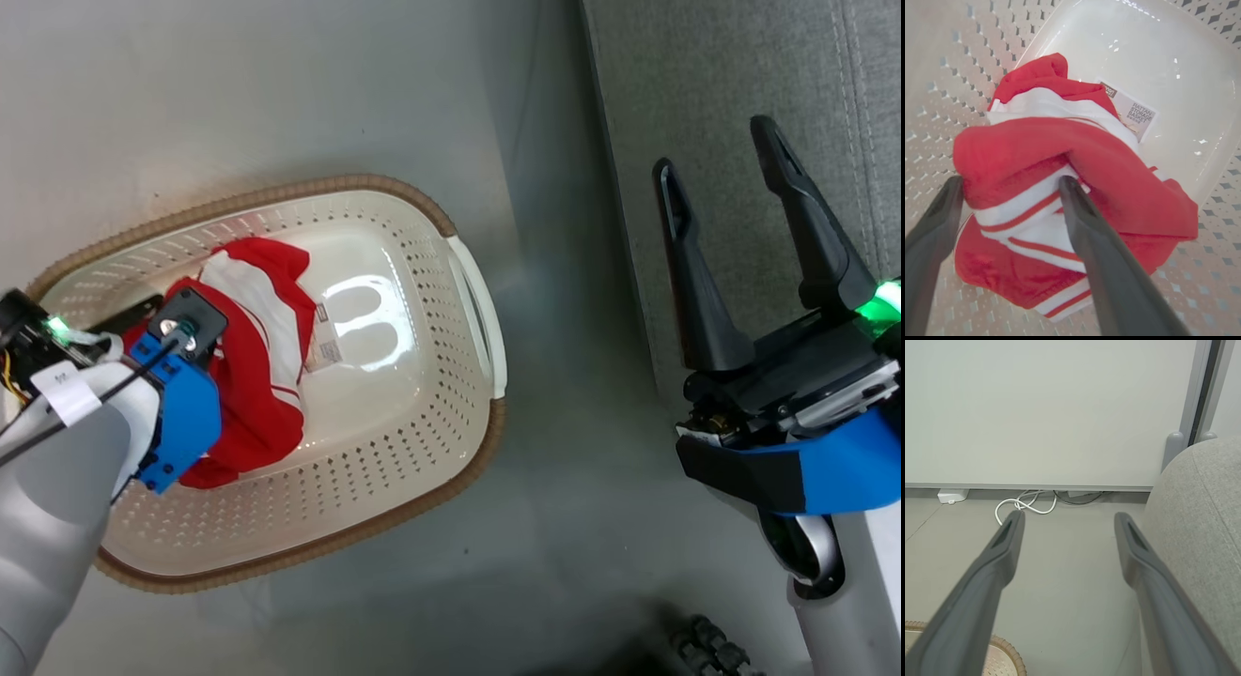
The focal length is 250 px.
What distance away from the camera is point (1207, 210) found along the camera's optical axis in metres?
0.215

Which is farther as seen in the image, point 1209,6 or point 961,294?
point 1209,6

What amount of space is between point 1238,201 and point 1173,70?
11.3 cm

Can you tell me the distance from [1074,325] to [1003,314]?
0.177 feet

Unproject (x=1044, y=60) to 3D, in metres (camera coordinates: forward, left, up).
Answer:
(0.191, 0.021, 0.084)

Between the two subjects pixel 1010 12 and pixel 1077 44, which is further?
pixel 1077 44

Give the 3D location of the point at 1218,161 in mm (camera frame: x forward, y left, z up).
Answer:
(223, -115, 5)

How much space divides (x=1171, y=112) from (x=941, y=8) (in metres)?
0.193

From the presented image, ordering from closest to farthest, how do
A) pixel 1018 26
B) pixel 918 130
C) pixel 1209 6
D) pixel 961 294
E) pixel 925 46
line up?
1. pixel 925 46
2. pixel 918 130
3. pixel 961 294
4. pixel 1018 26
5. pixel 1209 6

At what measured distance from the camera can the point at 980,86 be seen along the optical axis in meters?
0.165

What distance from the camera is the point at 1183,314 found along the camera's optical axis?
182mm

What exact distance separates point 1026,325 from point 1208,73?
24.5 cm

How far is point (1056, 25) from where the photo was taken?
0.199 metres

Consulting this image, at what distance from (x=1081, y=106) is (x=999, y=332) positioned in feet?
0.534

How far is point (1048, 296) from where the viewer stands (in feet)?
0.477

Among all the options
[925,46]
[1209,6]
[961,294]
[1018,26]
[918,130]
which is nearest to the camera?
[925,46]

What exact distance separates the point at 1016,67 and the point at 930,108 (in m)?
0.098

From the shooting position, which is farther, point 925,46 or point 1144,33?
point 1144,33

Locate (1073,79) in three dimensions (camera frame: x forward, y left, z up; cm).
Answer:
(21.3, 0.0, 7.5)

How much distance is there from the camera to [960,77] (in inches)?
5.30

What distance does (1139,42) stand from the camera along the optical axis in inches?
8.47

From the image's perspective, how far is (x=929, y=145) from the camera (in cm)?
13.5

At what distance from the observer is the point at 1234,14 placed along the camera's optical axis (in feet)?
0.643
